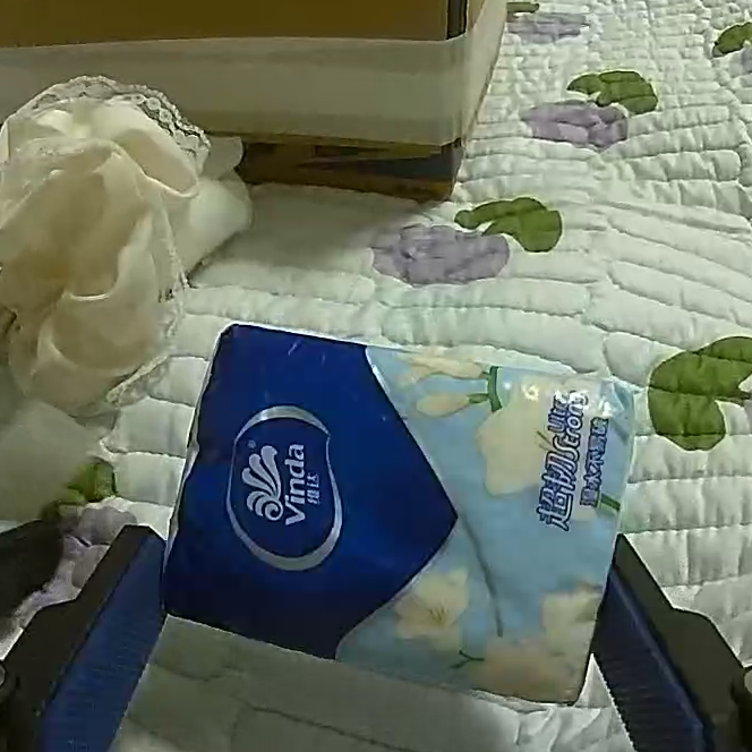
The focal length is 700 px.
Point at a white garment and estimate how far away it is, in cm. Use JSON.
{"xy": [102, 195], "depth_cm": 16.4}
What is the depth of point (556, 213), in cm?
23.3
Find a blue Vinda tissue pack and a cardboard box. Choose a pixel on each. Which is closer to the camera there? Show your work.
Blue Vinda tissue pack: pixel (398, 512), depth ~ 10.3 cm
Cardboard box: pixel (329, 26), depth ~ 20.4 cm
Compare the depths: 10.3 < 20.4
Closer to the camera: blue Vinda tissue pack
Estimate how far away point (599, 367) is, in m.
0.184
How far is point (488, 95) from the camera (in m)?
0.303
